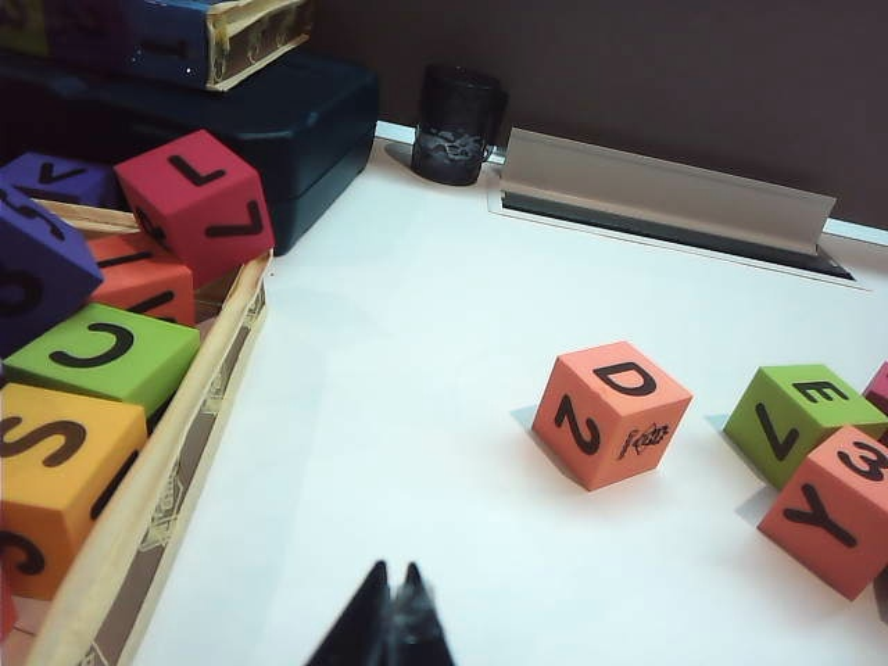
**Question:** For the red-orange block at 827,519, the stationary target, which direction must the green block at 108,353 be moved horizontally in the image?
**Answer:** Right

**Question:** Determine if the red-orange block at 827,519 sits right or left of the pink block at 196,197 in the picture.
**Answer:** Right

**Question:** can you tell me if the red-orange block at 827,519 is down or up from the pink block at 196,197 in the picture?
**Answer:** Down

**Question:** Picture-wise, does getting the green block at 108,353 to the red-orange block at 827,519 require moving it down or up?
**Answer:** Down

